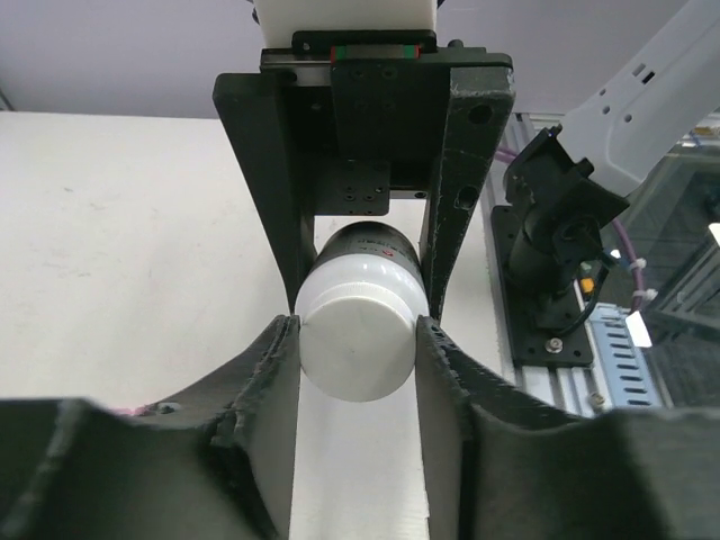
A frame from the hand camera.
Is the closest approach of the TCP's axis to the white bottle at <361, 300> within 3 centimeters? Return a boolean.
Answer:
true
